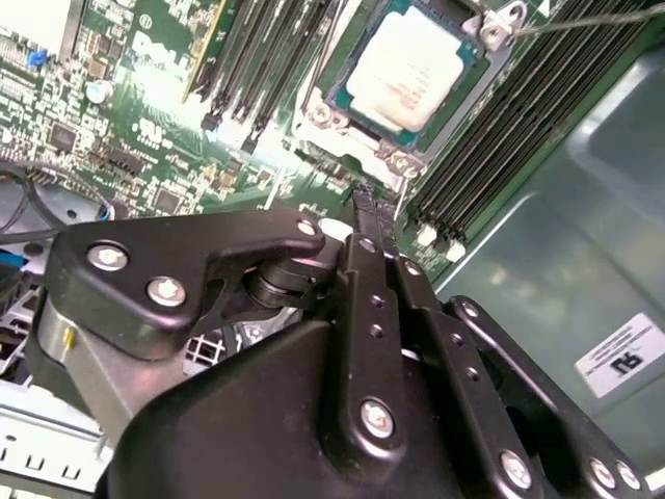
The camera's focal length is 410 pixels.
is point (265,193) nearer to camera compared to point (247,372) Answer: Nope
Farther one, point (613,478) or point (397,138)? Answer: Point (397,138)
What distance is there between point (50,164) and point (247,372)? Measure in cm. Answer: 21.0 cm
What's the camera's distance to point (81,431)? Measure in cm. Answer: 20.9 cm
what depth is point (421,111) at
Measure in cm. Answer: 19.6 cm
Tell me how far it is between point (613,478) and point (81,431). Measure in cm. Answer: 22.9 cm
